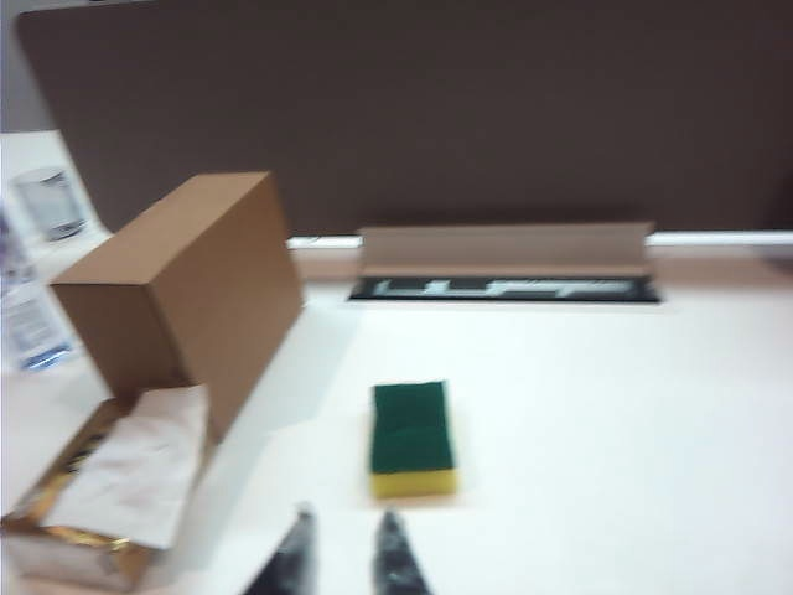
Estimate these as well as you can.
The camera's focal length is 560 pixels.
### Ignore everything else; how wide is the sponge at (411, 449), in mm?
Best guess: 62 millimetres.

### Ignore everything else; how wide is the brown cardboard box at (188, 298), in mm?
Best guess: 232 millimetres.

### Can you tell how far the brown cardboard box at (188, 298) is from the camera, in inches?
Maybe 18.4 inches.

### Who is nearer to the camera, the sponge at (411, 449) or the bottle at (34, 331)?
The sponge is closest.

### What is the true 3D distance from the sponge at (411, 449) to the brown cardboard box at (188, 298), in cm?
Estimated: 22.1 centimetres.

